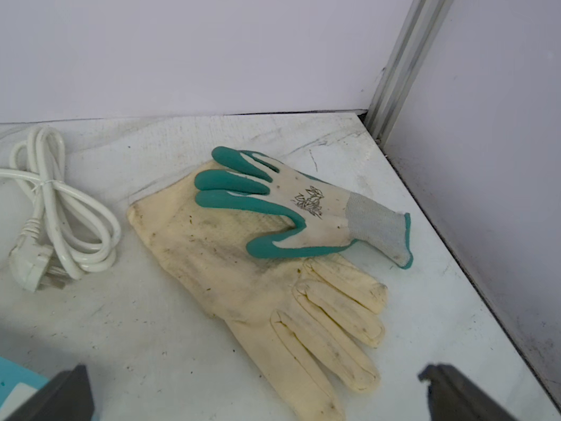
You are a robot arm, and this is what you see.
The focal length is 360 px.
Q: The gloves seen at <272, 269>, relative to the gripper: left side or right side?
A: Right.
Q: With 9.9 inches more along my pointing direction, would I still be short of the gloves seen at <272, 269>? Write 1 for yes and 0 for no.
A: 0
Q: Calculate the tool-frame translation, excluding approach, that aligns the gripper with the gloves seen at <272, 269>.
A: Right: 0.6 inches and down: 4.7 inches.
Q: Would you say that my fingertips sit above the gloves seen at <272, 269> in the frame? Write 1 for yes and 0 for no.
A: 0.
